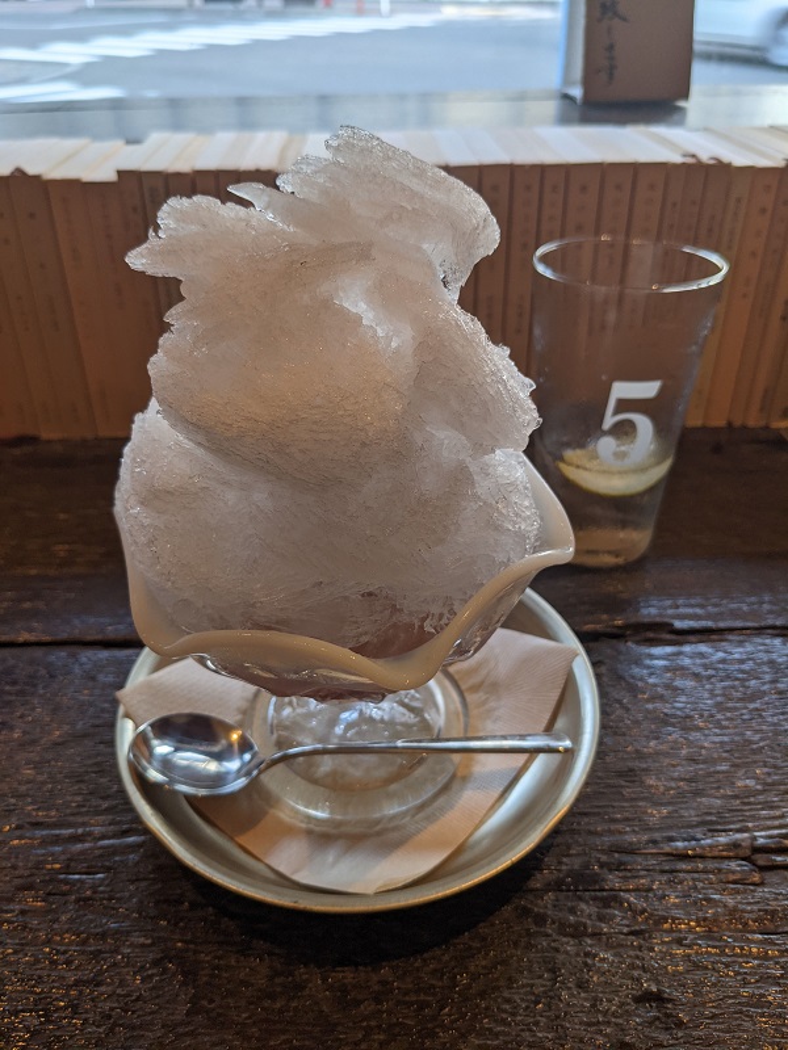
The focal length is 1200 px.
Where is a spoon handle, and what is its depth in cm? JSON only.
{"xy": [439, 743], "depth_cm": 40.1}
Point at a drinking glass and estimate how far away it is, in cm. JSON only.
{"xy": [616, 378], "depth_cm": 50.6}
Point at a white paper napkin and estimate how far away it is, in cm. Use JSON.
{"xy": [426, 834], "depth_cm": 38.8}
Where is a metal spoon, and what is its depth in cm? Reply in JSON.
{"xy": [239, 757], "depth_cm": 40.4}
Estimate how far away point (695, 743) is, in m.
0.43
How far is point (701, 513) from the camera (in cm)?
56.1
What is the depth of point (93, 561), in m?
0.53
